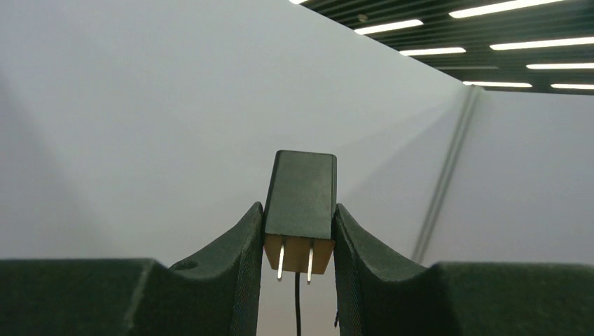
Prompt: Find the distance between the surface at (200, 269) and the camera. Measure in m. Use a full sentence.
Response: In camera coordinates, the surface at (200, 269) has a depth of 0.071 meters.

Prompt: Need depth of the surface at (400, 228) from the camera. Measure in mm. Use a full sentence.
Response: The surface at (400, 228) has a depth from the camera of 814 millimeters.

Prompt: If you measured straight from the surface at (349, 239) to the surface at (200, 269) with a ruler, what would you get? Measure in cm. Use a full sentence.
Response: The distance separating the surface at (349, 239) and the surface at (200, 269) is roughly 4.8 centimeters.

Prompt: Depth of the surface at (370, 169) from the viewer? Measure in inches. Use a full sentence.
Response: From where the picture was taken, the surface at (370, 169) is about 27.6 inches away.

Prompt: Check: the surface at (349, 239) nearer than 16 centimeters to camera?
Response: Yes

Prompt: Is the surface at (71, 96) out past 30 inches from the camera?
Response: No

